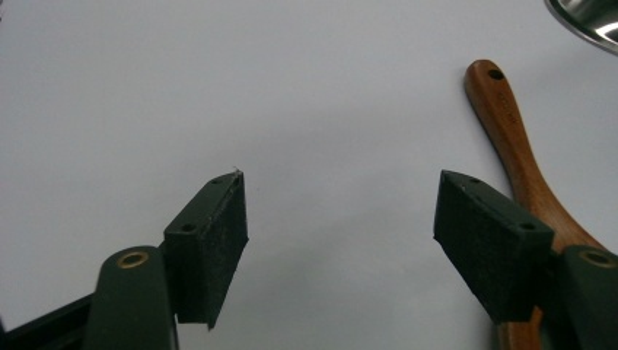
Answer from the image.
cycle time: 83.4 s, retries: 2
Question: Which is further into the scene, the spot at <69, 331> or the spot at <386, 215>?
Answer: the spot at <386, 215>

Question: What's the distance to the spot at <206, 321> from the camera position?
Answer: 7.2 cm

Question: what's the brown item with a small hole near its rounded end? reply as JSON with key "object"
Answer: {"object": "wooden utensil"}

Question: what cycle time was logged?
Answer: The logged cycle time was 83.4 s.

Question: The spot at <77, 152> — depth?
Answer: 17.0 cm

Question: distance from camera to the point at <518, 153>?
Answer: 16.4 cm

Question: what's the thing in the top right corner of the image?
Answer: It's a shiny metal object with a curved rim, only partly in view.

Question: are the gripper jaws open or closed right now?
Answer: The gripper jaws are open.

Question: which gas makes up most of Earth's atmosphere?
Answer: Nitrogen

